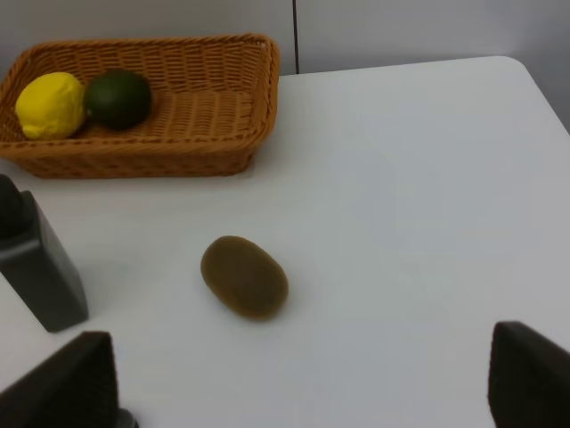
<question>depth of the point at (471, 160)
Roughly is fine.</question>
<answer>56 cm</answer>
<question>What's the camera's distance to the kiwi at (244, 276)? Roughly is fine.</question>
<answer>43 cm</answer>
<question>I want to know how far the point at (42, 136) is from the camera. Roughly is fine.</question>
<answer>57 cm</answer>
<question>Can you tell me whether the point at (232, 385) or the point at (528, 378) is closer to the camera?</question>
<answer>The point at (528, 378)</answer>
